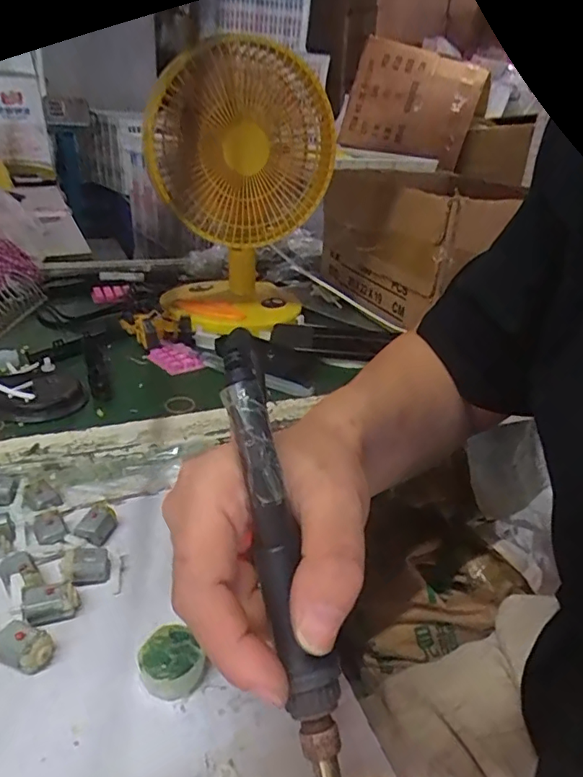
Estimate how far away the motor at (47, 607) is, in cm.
31.8
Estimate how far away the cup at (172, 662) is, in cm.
28.7
